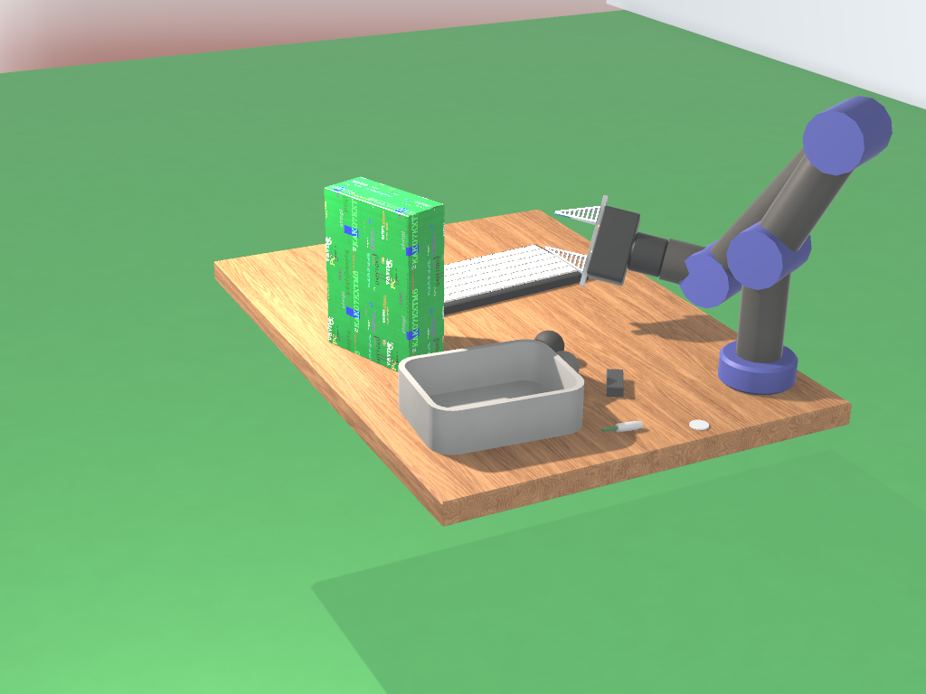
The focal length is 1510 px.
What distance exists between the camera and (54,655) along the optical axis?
96.66 inches

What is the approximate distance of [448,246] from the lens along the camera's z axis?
225.1cm

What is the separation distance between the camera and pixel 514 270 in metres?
2.118

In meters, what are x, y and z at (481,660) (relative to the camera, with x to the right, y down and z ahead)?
(0.030, 0.511, 2.455)

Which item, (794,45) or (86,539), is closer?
(86,539)

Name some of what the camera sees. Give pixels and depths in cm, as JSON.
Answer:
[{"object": "bin", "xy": [489, 384], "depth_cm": 181.4}, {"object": "box", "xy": [384, 271], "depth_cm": 181.2}]

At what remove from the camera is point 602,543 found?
2782 millimetres

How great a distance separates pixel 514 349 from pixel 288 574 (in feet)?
3.379

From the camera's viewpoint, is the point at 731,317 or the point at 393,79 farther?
the point at 393,79

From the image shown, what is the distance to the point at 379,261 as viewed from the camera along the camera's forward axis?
181.4 cm

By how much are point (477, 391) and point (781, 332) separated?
371 mm

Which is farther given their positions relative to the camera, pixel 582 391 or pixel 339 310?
pixel 339 310

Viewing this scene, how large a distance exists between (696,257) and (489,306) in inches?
11.95

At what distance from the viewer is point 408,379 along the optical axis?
5.613ft

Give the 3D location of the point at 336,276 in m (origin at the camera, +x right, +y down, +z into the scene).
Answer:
(-0.158, -0.088, 1.880)

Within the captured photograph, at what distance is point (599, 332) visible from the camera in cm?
197.0

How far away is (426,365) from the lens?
1770 millimetres

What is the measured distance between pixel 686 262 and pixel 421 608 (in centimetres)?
94.9
